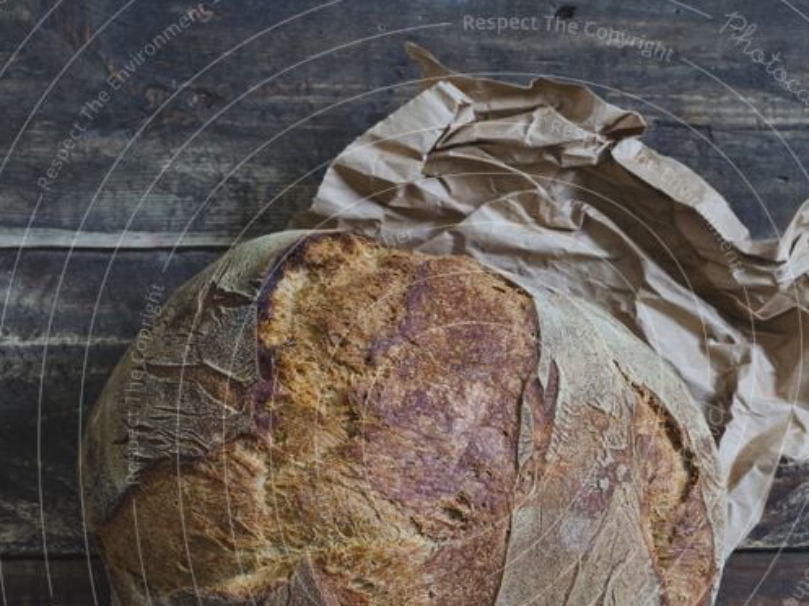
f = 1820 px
What's the range from the camera to the loaf of bread at [399, 515]?
1: 62.7cm
2: 106.2cm
3: 180.0cm
Answer: 1
So how far away from us is the crumpled paper at [604, 253] in this picture?
1: 157.2cm
2: 73.3cm
Answer: 2
